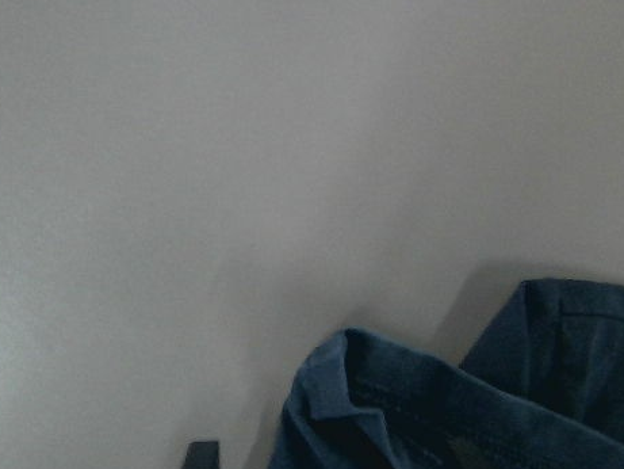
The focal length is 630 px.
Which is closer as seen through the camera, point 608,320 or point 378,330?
point 378,330

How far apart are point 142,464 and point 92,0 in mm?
152

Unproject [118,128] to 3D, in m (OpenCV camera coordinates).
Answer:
(-0.064, -0.035, 0.206)

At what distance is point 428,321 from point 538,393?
4.9 cm

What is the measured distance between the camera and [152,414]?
0.192 meters

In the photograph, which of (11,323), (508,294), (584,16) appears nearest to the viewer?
(11,323)

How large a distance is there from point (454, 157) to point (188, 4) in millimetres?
111

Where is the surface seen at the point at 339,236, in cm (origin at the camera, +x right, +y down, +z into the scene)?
(0.9, 0.1, 22.0)

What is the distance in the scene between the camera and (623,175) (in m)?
0.260

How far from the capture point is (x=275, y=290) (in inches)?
8.25

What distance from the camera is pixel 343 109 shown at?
0.753 ft

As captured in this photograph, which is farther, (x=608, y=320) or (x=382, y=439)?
(x=608, y=320)

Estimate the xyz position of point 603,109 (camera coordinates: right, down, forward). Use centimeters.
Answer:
(11.8, -5.1, 26.2)

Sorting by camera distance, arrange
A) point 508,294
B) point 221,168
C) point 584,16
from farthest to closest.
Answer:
1. point 584,16
2. point 508,294
3. point 221,168

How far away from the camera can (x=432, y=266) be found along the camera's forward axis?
22.8 cm

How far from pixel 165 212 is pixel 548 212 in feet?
0.476

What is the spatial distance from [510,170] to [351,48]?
77 millimetres

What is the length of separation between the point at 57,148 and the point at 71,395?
0.078 metres

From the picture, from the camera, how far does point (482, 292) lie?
0.232 metres

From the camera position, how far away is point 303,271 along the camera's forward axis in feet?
0.701

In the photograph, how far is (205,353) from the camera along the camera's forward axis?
200mm

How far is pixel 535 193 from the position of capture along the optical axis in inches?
9.71

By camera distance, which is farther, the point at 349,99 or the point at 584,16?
the point at 584,16
